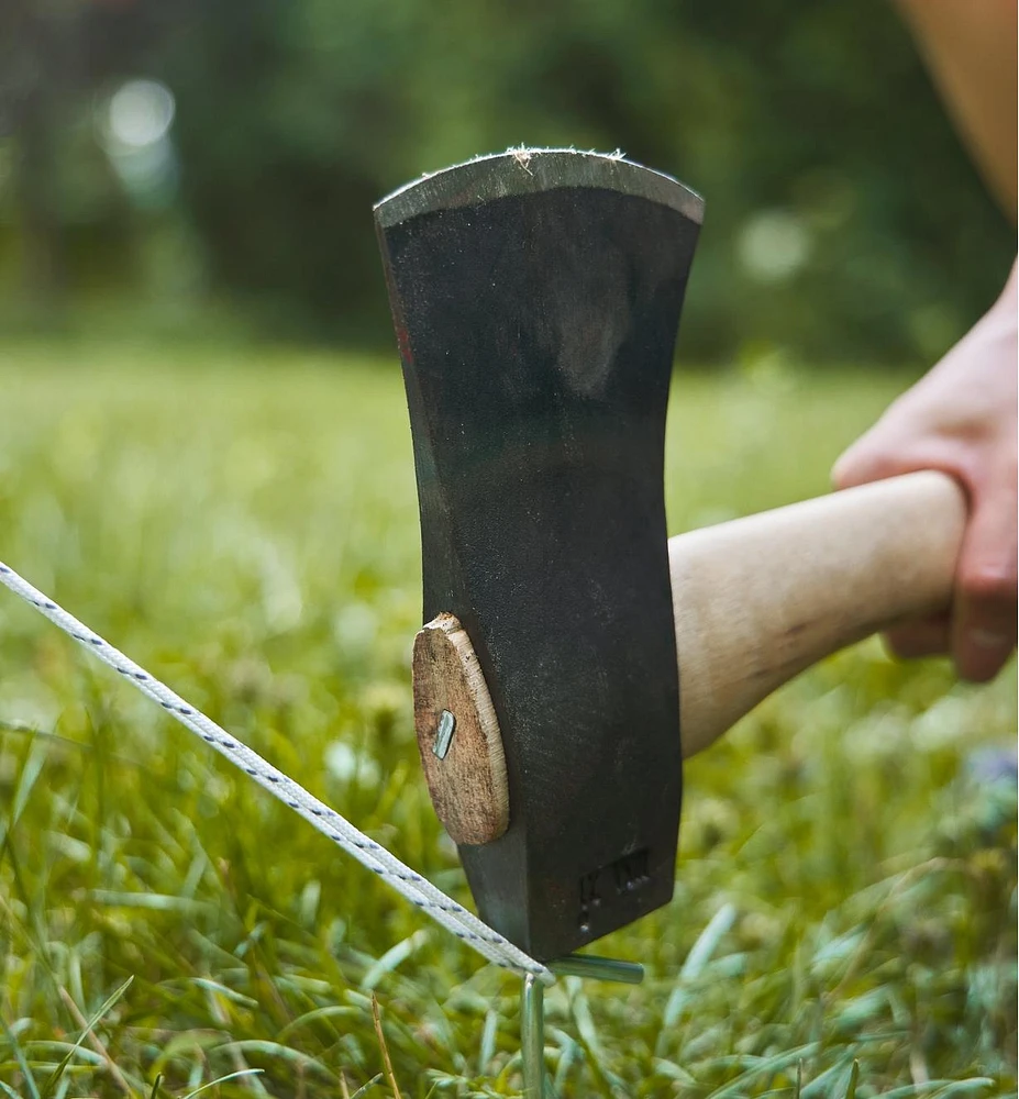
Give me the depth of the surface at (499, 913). 0.367 m, roughly.
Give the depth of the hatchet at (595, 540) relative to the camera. About 0.363 m from the camera.
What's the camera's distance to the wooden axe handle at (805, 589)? Roughly 0.414 m from the viewpoint.
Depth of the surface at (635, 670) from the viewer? Around 0.371 m.
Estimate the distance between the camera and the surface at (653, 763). Around 0.377 m.
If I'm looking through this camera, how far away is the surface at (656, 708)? It's about 0.376 m away.
